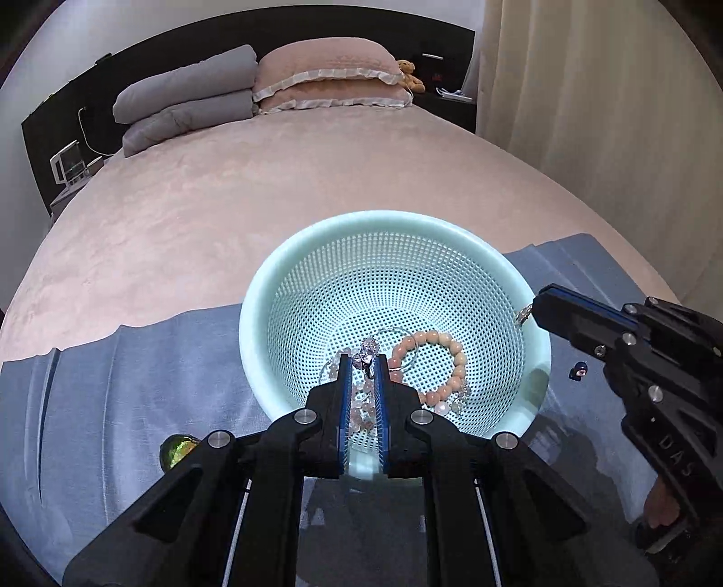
Of the point at (302, 435) and the point at (146, 443), which is a longer way from the camera? Reply in plain English.
=> Of the point at (302, 435) and the point at (146, 443), the more distant from the viewpoint is the point at (146, 443).
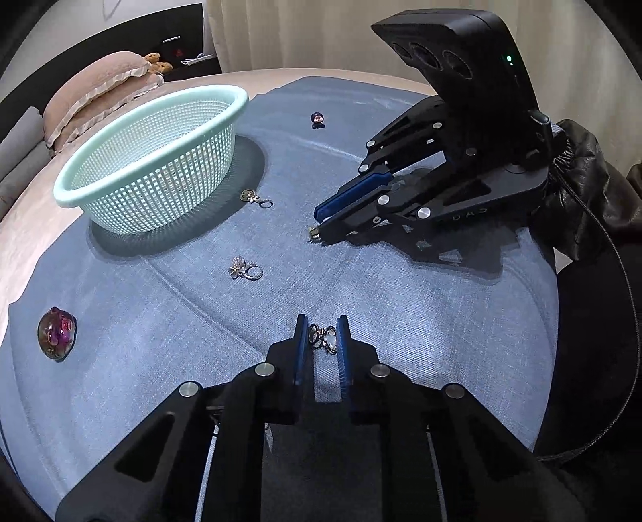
Of the point at (122, 348) and the point at (290, 167), which is a longer way from the camera? Reply in plain English.
=> Of the point at (122, 348) and the point at (290, 167), the more distant from the viewpoint is the point at (290, 167).
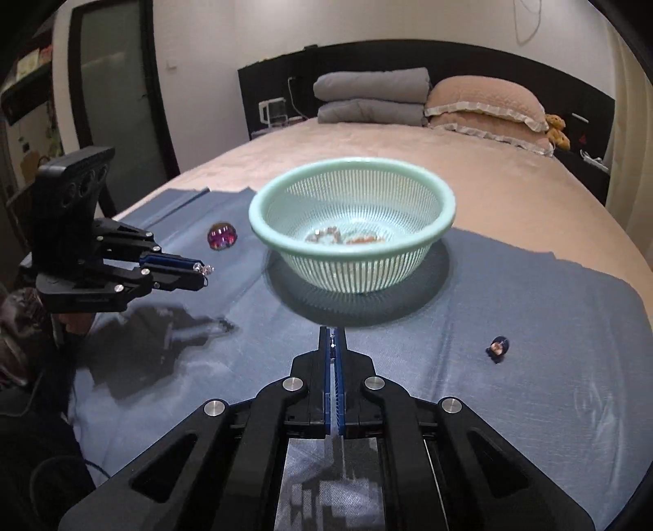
Of the point at (278, 121) and the point at (123, 199), which is a longer way from the camera? Reply in plain English.
=> Of the point at (278, 121) and the point at (123, 199), the more distant from the viewpoint is the point at (278, 121).
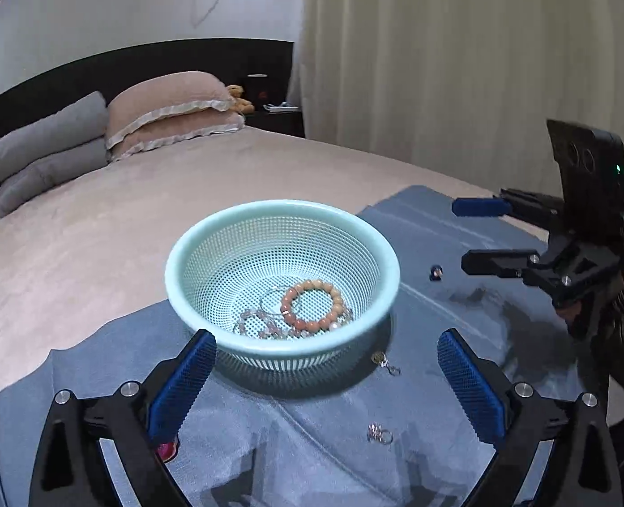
Of the point at (309, 208) and the point at (420, 36), which is a longer way from the camera? Reply in plain English.
=> Of the point at (309, 208) and the point at (420, 36), the more distant from the viewpoint is the point at (420, 36).
